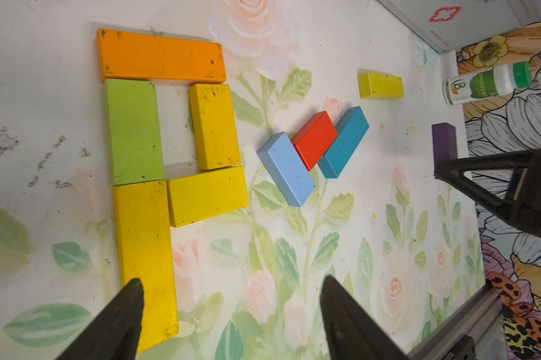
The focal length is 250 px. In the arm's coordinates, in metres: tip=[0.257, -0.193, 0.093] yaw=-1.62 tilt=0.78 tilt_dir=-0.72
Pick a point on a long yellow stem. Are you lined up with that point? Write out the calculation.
Long yellow stem: pixel (145, 256)
Going straight down, the gripper lands at: (174, 249)
Error right in the image ~ -0.017 m
Error up in the image ~ -0.001 m
Image right, in the arm's axes = (cos(yaw), sin(yaw)) = (cos(-1.62), sin(-1.62)) = (-0.049, -0.999)
Image up, in the arm's axes = (-sin(yaw), cos(yaw)) = (0.999, -0.049)
Move = error right * image right + error up * image up = -0.017 * (-0.049, -0.999) + (-0.001) * (0.999, -0.049) = (0.000, 0.017) m
Target = tip + move = (0.257, -0.193) + (0.000, 0.017) = (0.257, -0.176) m
Distance to move = sqrt(0.000**2 + 0.017**2) = 0.017 m
Lined up (within 0.02 m)? 0.017 < 0.02, so yes
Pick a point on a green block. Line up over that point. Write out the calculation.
Green block: pixel (132, 132)
Going straight down, the gripper lands at: (174, 249)
Error right in the image ~ -0.026 m
Error up in the image ~ 0.069 m
Image right, in the arm's axes = (cos(yaw), sin(yaw)) = (cos(-1.62), sin(-1.62)) = (-0.049, -0.999)
Image up, in the arm's axes = (-sin(yaw), cos(yaw)) = (0.999, -0.049)
Move = error right * image right + error up * image up = -0.026 * (-0.049, -0.999) + 0.069 * (0.999, -0.049) = (0.070, 0.023) m
Target = tip + move = (0.257, -0.193) + (0.070, 0.023) = (0.327, -0.170) m
Distance to move = sqrt(0.070**2 + 0.023**2) = 0.074 m
Lined up already (within 0.02 m)? 0.074 >= 0.02, so no
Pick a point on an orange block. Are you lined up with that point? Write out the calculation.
Orange block: pixel (160, 55)
Going straight down, the gripper lands at: (174, 249)
Error right in the image ~ -0.011 m
Error up in the image ~ 0.120 m
Image right, in the arm's axes = (cos(yaw), sin(yaw)) = (cos(-1.62), sin(-1.62)) = (-0.049, -0.999)
Image up, in the arm's axes = (-sin(yaw), cos(yaw)) = (0.999, -0.049)
Move = error right * image right + error up * image up = -0.011 * (-0.049, -0.999) + 0.120 * (0.999, -0.049) = (0.120, 0.005) m
Target = tip + move = (0.257, -0.193) + (0.120, 0.005) = (0.377, -0.188) m
Distance to move = sqrt(0.120**2 + 0.005**2) = 0.120 m
Lined up (within 0.02 m)? 0.120 >= 0.02, so no
